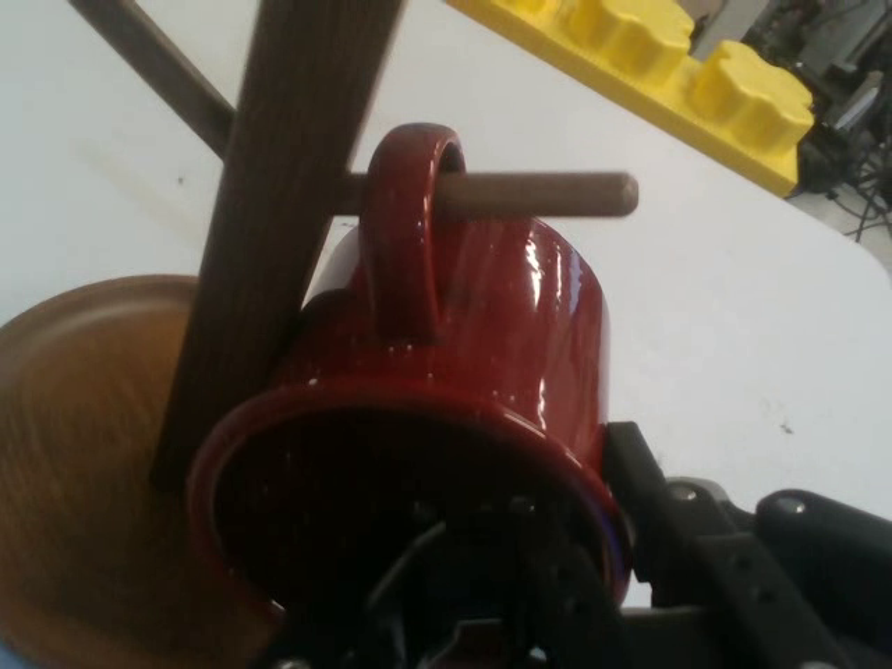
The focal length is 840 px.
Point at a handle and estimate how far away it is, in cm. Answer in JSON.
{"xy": [406, 230], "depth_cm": 13.6}
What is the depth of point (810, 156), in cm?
186.4
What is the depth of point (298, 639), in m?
0.109
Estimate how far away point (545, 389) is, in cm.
15.1
